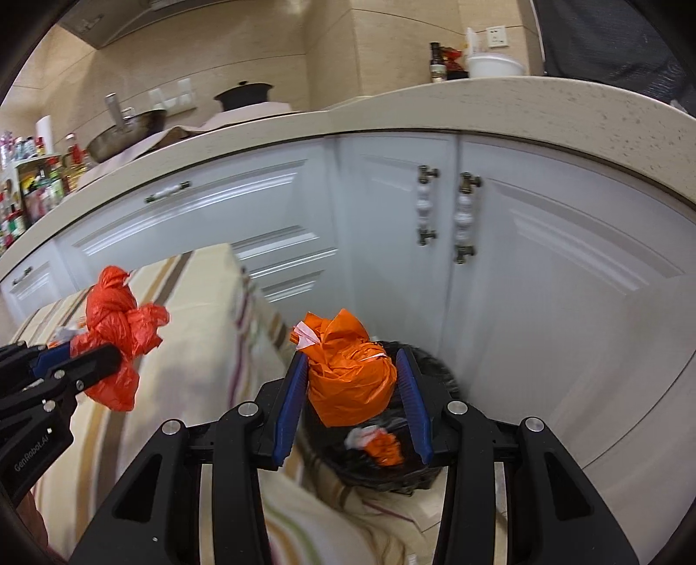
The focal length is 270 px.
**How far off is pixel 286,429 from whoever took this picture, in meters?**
Close to 0.075 meters.

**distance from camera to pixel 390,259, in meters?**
Somewhere near 0.554 meters.

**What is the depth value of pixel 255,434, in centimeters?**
6.8 centimeters.

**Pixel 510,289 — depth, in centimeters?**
About 28.3 centimeters.

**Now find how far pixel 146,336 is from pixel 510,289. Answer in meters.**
Just about 0.354 meters.

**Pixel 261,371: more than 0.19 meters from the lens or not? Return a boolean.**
True

